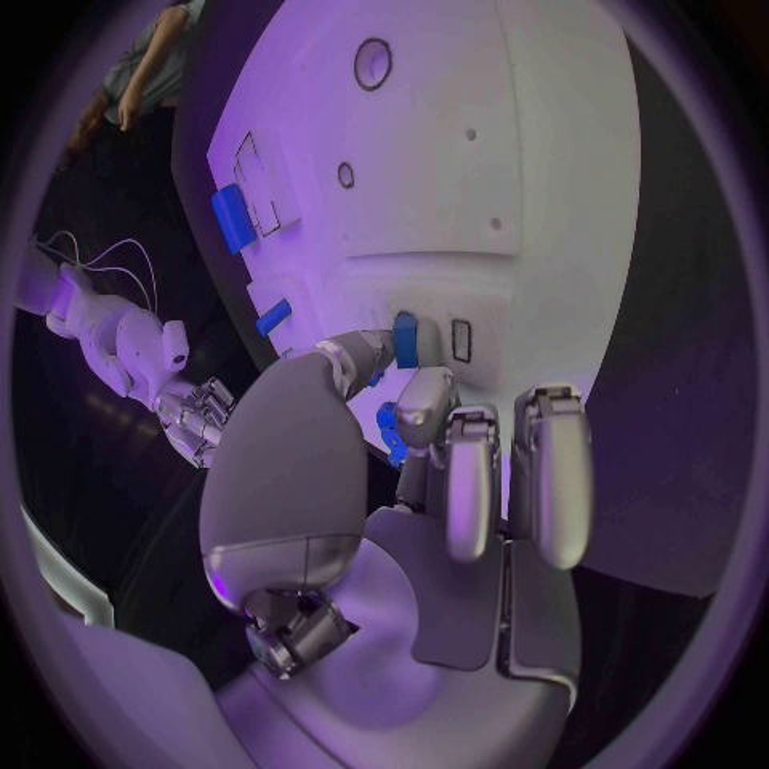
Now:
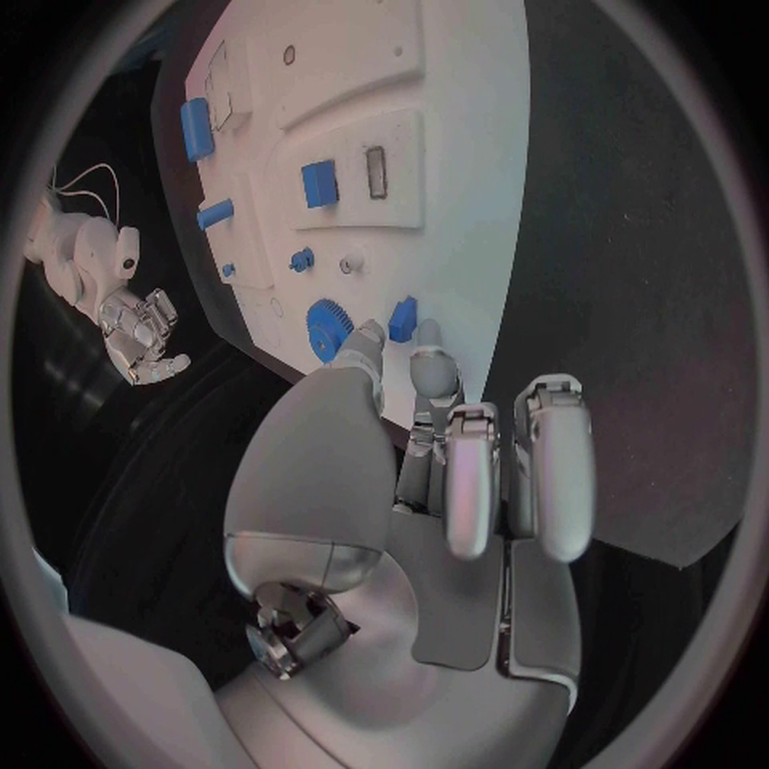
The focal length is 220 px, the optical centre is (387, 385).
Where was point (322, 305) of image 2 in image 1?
[393, 409]
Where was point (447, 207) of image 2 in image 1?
[525, 377]
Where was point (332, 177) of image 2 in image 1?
[413, 331]
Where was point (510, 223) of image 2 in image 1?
[576, 394]
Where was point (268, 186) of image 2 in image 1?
[331, 301]
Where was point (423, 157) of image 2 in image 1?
[509, 337]
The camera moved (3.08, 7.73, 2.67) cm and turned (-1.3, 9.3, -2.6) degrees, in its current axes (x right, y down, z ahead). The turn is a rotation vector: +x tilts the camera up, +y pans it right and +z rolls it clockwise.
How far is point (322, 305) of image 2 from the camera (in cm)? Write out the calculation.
In image 1: (393, 409)
Lens distortion: too large to triangulate
Depth: about 20.4 cm
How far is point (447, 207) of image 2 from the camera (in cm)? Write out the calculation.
In image 1: (525, 377)
Lens distortion: too large to triangulate
Depth: about 10.6 cm
